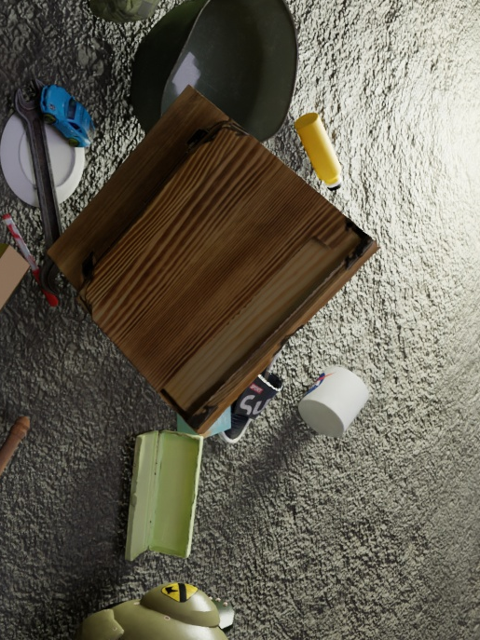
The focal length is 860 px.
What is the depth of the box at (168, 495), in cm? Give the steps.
Opposite edges: (169, 430), (157, 552)
True span across the line of sight ≈ 18.2 cm
Span in pixels = √((169 − 157)² + (552 − 430)²) = 123 px
Distance = focal length × true span / span in pixels = 860 × 18.2 / 123 = 127.3 cm
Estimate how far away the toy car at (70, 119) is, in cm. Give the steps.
Opposite edges: (41, 88), (92, 140)
True span across the line of sight ≈ 9.2 cm
Span in pixels = √((92 − 41)² + (140 − 88)²) = 73 px
Distance = focal length × true span / span in pixels = 860 × 9.2 / 73 = 108.4 cm
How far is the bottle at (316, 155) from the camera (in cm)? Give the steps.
Opposite edges: (304, 114), (337, 188)
True span across the line of sight ≈ 14.0 cm
Span in pixels = √((337 − 304)² + (188 − 114)²) = 81 px
Distance = focal length × true span / span in pixels = 860 × 14.0 / 81 = 148.6 cm
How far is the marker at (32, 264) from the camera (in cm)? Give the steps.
Opposite edges: (4, 215), (56, 306)
True span across the line of sight ≈ 13.5 cm
Span in pixels = √((56 − 4)² + (306 − 215)²) = 105 px
Distance = focal length × true span / span in pixels = 860 × 13.5 / 105 = 110.6 cm
